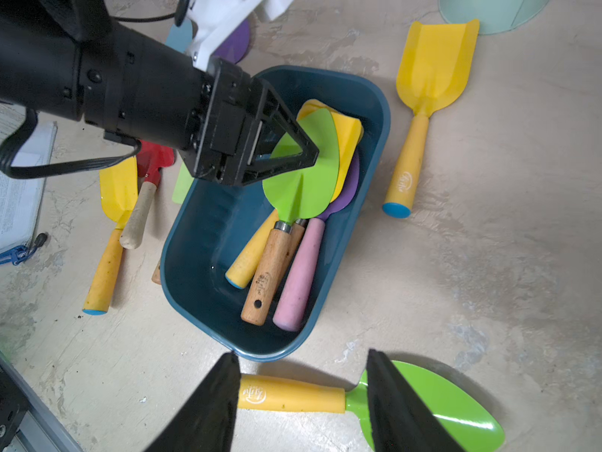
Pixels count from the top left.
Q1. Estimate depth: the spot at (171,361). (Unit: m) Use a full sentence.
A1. Looking through the camera, the spot at (171,361) is about 0.295 m away.

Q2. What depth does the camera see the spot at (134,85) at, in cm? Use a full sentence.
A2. The distance between the lens and the spot at (134,85) is 13.8 cm.

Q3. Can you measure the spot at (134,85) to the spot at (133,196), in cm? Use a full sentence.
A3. The distance separating the spot at (134,85) and the spot at (133,196) is roughly 26.2 cm.

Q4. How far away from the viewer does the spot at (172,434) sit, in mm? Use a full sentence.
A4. The spot at (172,434) is at a depth of 61 mm.

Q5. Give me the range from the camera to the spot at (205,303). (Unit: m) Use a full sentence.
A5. The spot at (205,303) sits 0.256 m from the camera.

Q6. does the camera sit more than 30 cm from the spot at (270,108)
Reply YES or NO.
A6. NO.

